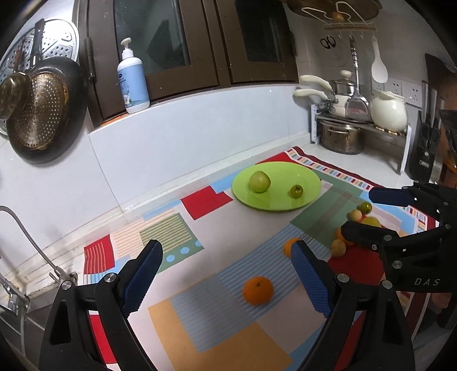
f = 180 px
Always grabbing the leftmost remaining item in view, which of the orange @ 257,290 or the pump bottle @ 133,82 gets picked second?
=> The orange.
Would you need to add to the pump bottle @ 133,82's x-coordinate to reach the centre's x?
=> Yes.
The lime green plate @ 310,178 lands on which side, left or right, if the image is flipped top-to-bottom?
=> Right.
